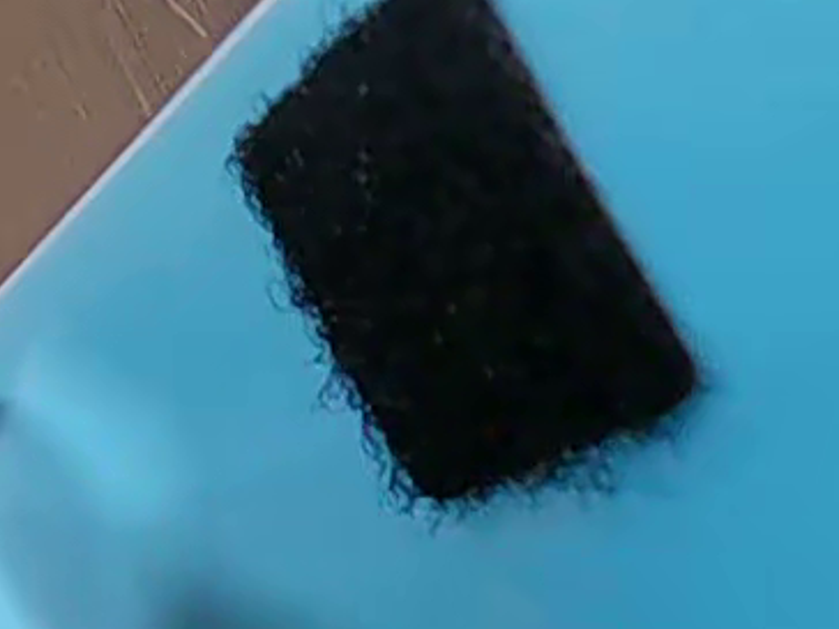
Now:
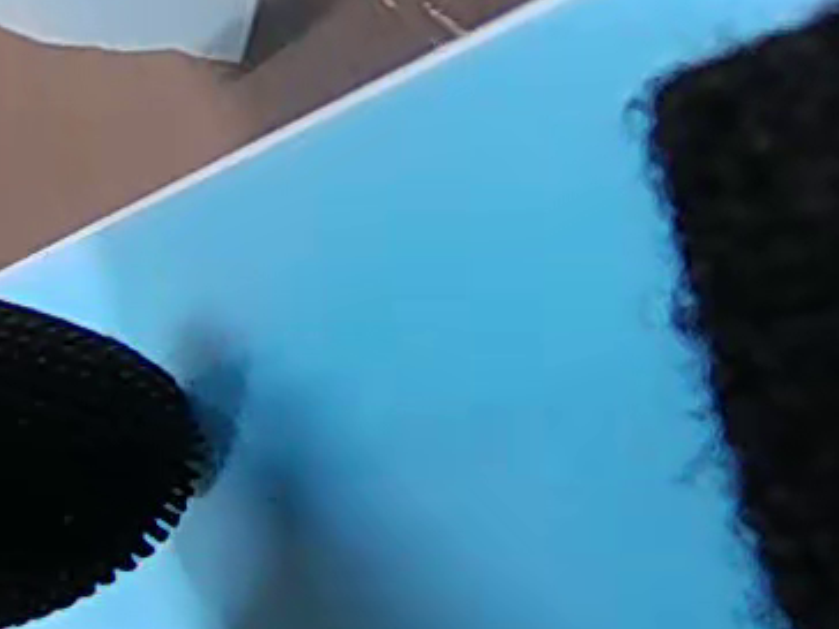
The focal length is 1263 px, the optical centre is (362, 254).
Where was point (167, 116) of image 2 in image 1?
out of view
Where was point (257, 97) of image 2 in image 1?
out of view
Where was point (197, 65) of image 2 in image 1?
out of view
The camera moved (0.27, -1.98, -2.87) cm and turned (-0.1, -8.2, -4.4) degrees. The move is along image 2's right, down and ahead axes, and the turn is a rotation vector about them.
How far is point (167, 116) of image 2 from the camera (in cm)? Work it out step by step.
Match in image 1: out of view, so can't triangulate
Depth ≈ 23.2 cm
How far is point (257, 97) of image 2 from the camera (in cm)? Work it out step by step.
Match in image 1: out of view, so can't triangulate
Depth ≈ 20.8 cm
